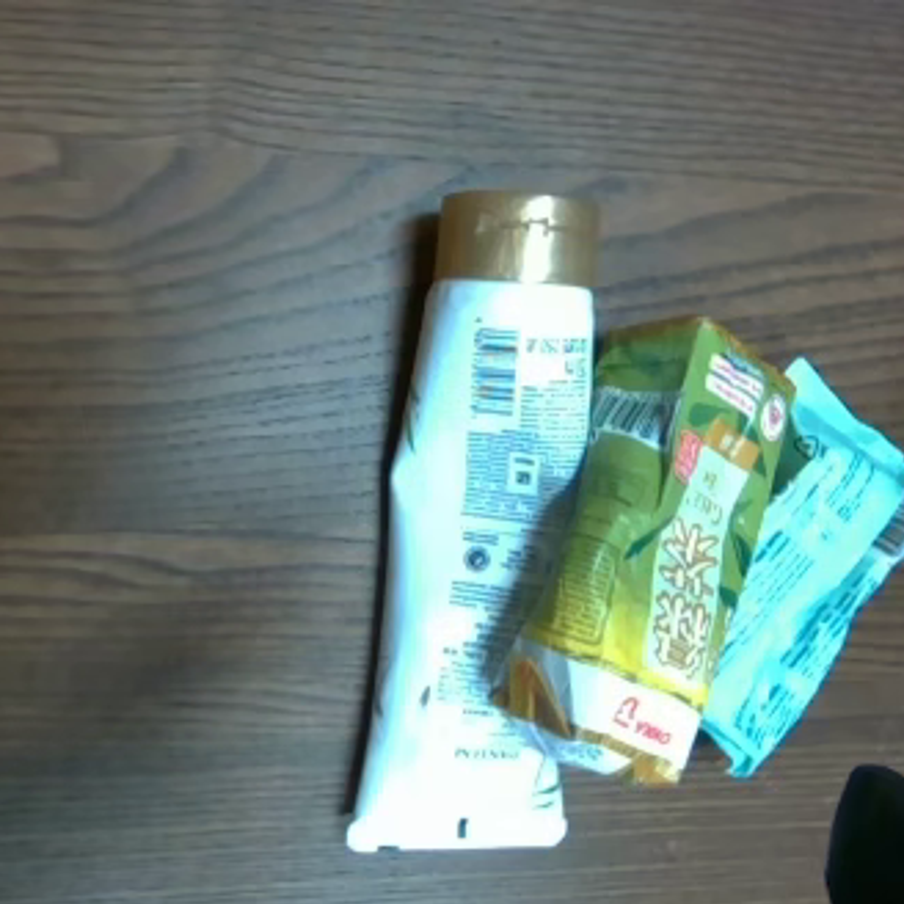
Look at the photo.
**Question:** Which side of the packet seen at <690, 412>, left or right, should a spoon go if it must sit between the packet seen at <690, 412> and the white barcode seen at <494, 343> in the picture?
(A) left
(B) right
**Answer:** A

**Question:** From the camera's view, to catch the packet seen at <690, 412> before it topples sideways into the white barcode, put the support on its right or left side?
(A) left
(B) right
**Answer:** A

**Question:** Suppose you tipped the photo onto its side so its top edge faced right. Which of the white barcode or the tube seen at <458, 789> would sit nearer the right edge?
(A) the tube
(B) the white barcode
**Answer:** B

**Question:** If the image is revealed gradually from the bottom up, which of the packet seen at <690, 412> or the tube appears first?
(A) the packet
(B) the tube
**Answer:** B

